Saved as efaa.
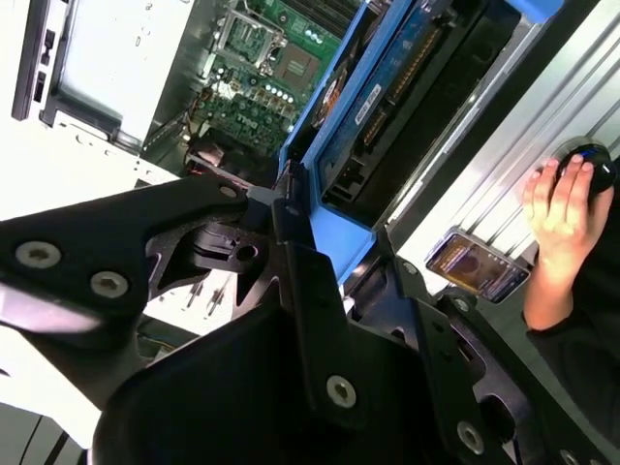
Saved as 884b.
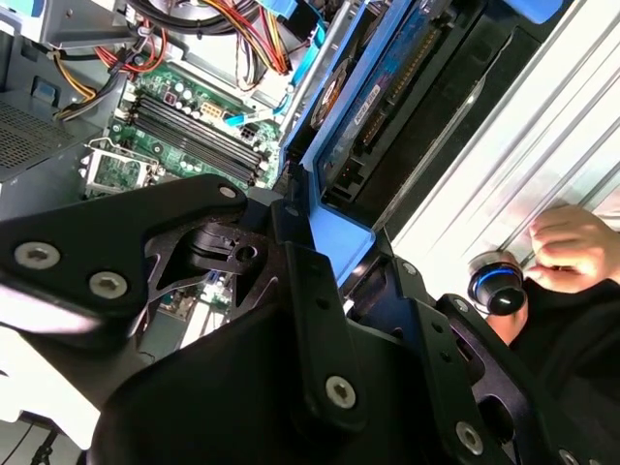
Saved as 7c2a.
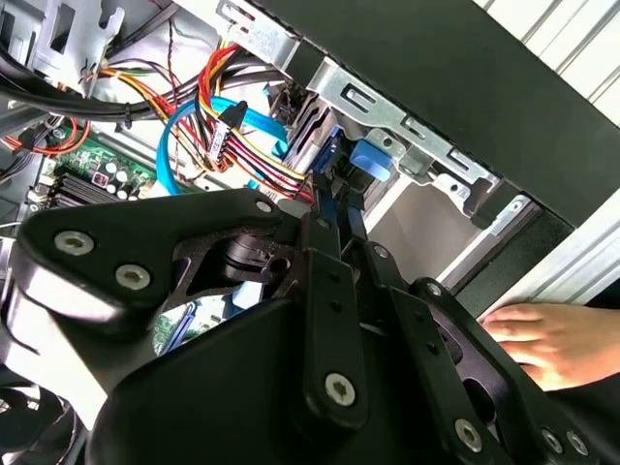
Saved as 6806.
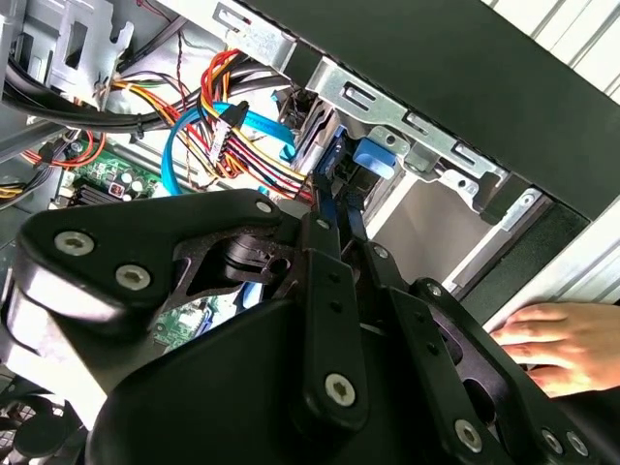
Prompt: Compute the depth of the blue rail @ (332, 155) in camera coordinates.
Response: Around 6.3 inches

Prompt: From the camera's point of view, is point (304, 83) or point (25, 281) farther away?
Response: Point (304, 83)

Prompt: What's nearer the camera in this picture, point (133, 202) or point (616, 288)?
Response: Point (133, 202)

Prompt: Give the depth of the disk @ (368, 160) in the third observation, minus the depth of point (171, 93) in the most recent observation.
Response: -4.9 inches

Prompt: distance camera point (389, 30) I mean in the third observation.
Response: Around 4.6 inches

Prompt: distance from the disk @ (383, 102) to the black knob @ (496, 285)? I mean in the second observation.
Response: Around 15.4 inches

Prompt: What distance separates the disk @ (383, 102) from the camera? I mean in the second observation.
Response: Around 5.0 inches

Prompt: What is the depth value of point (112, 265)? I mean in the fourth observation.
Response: Around 2.7 inches

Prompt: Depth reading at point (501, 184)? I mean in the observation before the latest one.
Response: Around 5.9 inches

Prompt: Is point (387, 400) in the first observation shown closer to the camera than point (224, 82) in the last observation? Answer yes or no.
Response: Yes

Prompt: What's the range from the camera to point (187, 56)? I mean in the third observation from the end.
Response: Around 14.4 inches

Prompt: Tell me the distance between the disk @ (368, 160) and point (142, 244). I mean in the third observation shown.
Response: Around 3.8 inches

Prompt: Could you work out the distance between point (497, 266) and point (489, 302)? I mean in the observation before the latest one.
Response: Around 0.8 inches

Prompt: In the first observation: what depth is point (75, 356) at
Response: Around 2.5 inches

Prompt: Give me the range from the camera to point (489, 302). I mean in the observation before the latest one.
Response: Around 6.8 inches

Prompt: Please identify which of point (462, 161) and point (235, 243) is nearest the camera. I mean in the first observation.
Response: Point (235, 243)

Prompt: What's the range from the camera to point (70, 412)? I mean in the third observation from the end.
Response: Around 2.4 inches

